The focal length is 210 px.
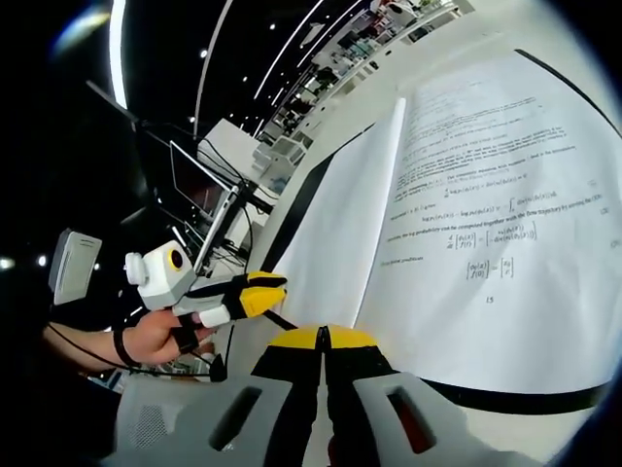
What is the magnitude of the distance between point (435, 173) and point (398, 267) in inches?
2.64

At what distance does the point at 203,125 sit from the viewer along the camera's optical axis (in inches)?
140.20

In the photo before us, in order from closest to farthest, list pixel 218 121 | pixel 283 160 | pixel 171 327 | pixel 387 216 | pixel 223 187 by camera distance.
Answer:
pixel 387 216, pixel 171 327, pixel 223 187, pixel 283 160, pixel 218 121

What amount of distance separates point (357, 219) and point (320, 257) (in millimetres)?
52

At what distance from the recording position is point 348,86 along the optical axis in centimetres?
233.9

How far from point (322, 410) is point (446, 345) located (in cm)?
9.1

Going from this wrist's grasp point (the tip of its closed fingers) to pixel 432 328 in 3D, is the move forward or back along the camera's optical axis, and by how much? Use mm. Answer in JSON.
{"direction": "back", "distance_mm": 54}

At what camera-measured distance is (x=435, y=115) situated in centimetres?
14.1

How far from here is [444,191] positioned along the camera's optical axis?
10.3 centimetres

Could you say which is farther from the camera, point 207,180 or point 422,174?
point 207,180

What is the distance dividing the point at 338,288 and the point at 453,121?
16.4 cm

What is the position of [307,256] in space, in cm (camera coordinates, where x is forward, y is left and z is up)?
(22.6, 1.3, -2.0)

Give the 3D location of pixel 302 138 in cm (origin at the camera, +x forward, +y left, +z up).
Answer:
(302.7, 26.2, 159.6)

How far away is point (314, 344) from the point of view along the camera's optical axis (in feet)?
0.287

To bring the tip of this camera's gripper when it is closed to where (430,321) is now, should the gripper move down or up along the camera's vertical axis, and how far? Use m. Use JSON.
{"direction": "up", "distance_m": 0.025}

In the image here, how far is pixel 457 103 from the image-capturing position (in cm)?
12.3

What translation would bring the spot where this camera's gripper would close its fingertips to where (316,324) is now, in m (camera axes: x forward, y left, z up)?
(0.019, 0.006, -0.003)

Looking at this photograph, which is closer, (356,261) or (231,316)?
(356,261)

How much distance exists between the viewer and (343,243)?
17.3 cm

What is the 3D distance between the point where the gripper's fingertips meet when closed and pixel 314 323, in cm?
2.3

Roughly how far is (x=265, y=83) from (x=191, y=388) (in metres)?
6.005

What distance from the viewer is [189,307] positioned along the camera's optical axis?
0.582 feet

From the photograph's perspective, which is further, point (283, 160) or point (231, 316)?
point (283, 160)

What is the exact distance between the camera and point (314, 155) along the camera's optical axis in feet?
1.830

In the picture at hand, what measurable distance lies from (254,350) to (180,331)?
0.096 m

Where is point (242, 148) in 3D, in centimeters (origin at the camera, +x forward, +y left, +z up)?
(410.0, 172.8, 202.2)

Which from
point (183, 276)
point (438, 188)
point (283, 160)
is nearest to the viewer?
point (438, 188)
